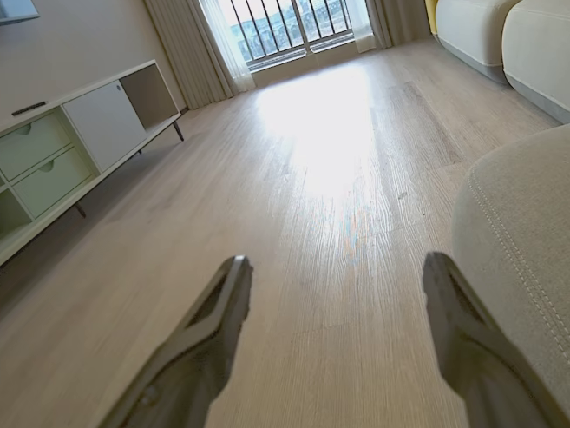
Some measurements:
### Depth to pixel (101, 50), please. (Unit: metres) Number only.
2.50

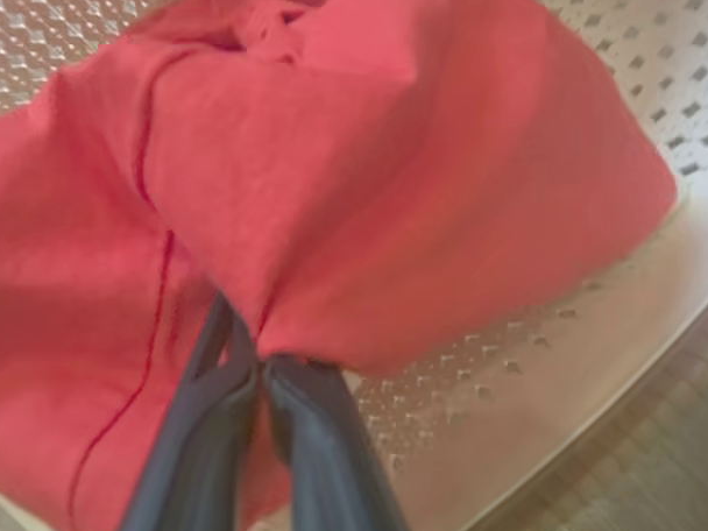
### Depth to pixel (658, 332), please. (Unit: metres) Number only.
0.19

